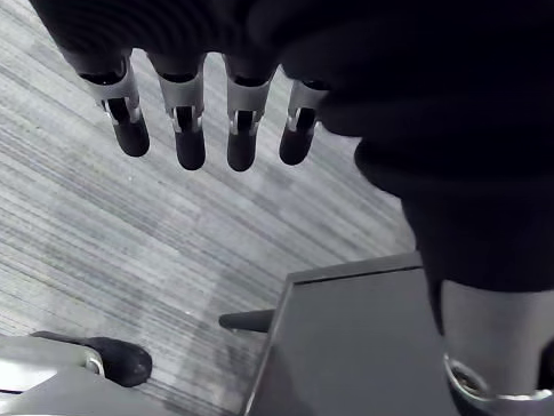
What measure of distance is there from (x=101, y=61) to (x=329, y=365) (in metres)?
0.31

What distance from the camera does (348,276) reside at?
0.37 meters

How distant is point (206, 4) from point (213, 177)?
24.44 inches

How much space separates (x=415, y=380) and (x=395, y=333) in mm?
40

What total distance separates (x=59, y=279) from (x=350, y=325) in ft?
1.46

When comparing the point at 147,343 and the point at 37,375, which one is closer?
the point at 37,375

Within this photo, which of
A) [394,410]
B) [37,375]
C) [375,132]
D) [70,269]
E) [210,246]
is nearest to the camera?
[375,132]

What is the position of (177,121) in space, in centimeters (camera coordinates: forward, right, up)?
(15.6, -4.6, 4.0)

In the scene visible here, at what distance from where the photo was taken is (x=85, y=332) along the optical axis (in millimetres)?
521

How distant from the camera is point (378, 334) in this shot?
0.30 metres

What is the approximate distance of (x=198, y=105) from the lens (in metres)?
0.15

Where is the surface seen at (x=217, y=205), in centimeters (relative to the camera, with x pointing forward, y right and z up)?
(67.1, -11.7, 0.6)

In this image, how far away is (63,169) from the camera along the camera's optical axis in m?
0.54

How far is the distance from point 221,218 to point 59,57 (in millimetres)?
393

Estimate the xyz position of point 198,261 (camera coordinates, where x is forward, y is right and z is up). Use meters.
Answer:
(0.632, -0.147, -0.098)

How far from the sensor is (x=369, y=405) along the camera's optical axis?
0.27m

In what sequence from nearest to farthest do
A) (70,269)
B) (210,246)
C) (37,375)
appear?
(37,375)
(70,269)
(210,246)

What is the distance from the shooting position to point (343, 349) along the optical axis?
0.32m

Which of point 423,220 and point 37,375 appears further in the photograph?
point 37,375

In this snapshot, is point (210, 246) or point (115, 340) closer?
point (115, 340)

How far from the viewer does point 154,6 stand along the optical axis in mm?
67

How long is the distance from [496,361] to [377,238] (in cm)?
83.7

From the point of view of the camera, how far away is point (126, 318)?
1.817ft
